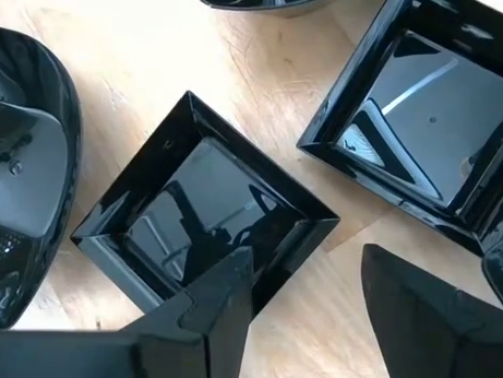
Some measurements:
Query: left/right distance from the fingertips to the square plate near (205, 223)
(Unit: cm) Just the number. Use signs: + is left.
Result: +3.3
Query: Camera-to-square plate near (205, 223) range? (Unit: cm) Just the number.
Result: 12.2
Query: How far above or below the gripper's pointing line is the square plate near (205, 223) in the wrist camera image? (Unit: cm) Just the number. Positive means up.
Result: +0.5
